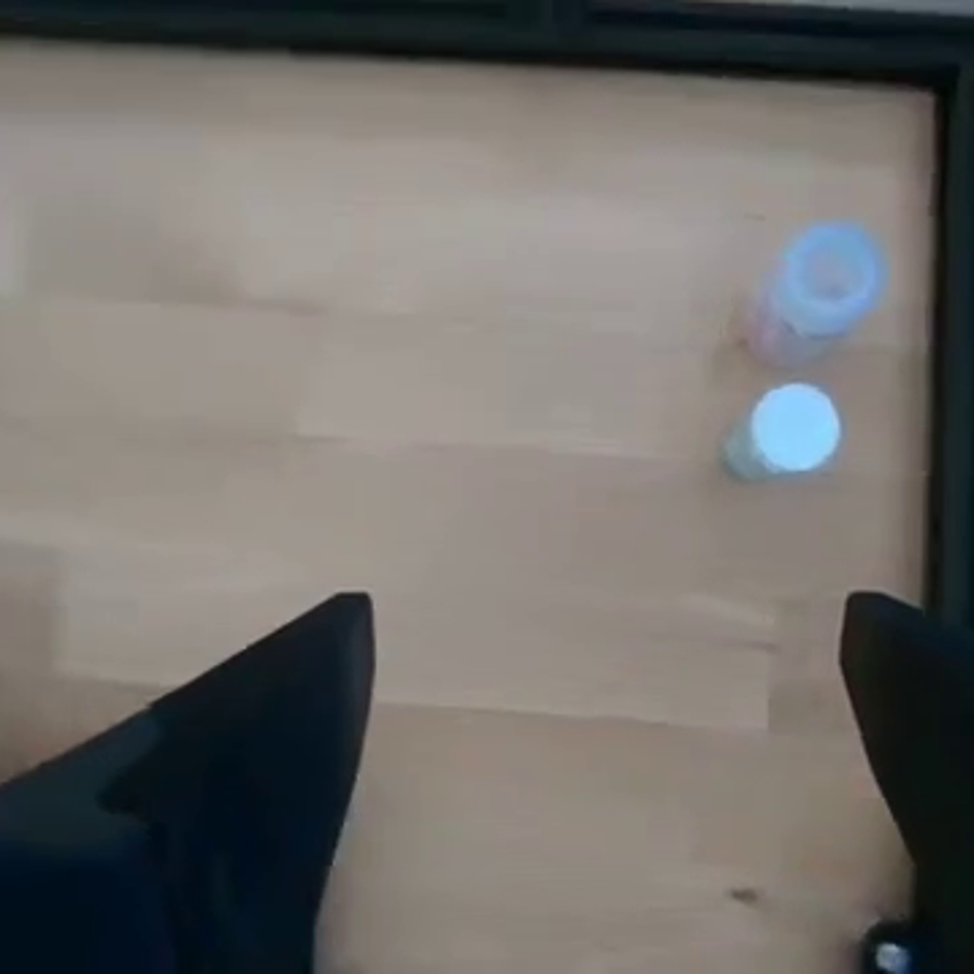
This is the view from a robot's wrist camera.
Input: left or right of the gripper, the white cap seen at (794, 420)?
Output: Right.
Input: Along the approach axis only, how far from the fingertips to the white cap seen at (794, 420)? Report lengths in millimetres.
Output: Approx. 154mm.
